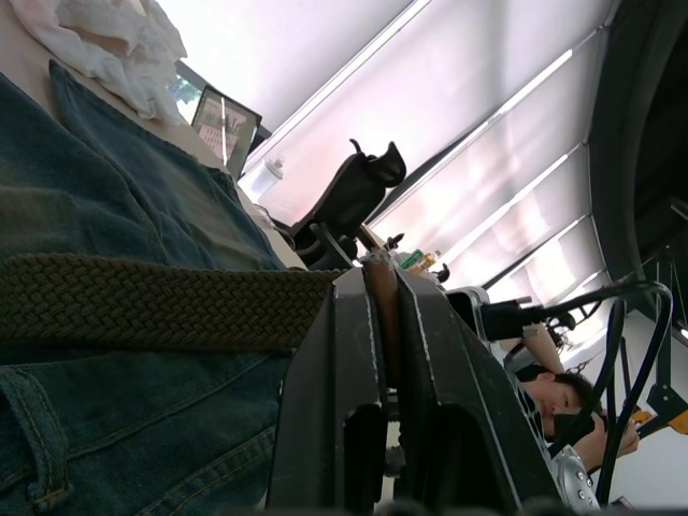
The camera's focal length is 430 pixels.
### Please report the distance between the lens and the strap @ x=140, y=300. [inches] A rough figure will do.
8in

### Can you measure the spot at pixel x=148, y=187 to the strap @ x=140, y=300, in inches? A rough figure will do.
9in

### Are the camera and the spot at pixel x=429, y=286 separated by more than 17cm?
no

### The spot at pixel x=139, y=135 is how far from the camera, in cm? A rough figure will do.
46cm

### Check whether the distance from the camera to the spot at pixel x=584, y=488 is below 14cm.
no

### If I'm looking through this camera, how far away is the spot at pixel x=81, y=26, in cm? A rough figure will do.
46cm

